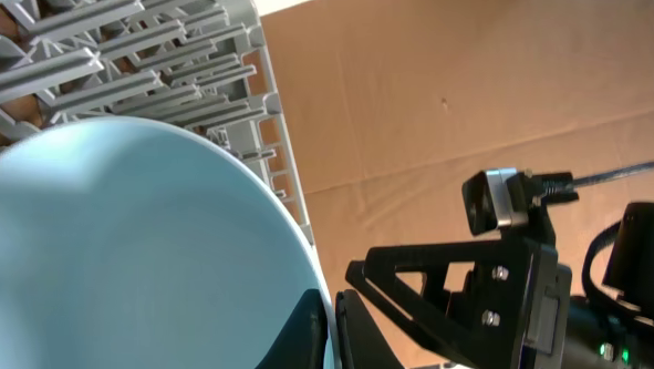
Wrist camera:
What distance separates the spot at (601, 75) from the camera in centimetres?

That's 67 centimetres.

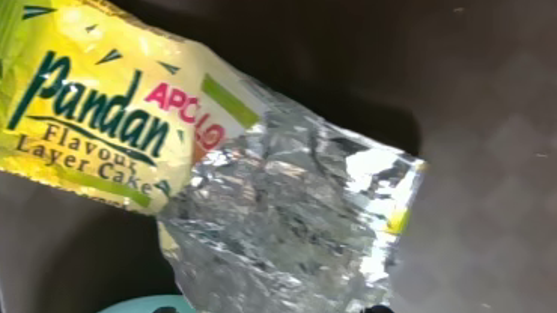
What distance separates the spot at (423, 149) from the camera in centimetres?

That's 14 centimetres.

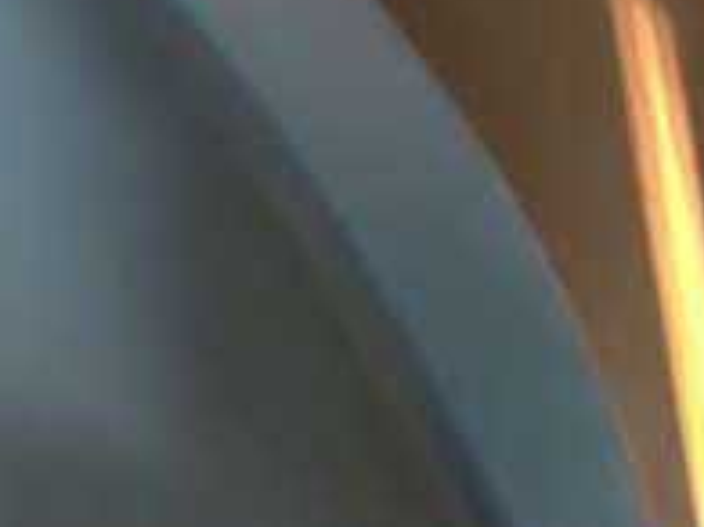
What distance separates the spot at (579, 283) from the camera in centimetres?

That's 38 centimetres.

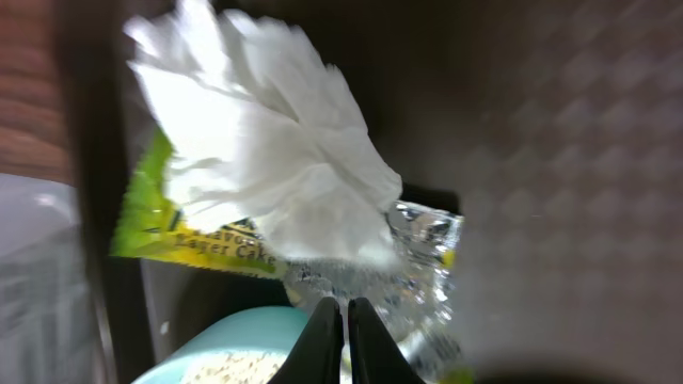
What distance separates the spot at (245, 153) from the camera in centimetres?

That's 11 centimetres.

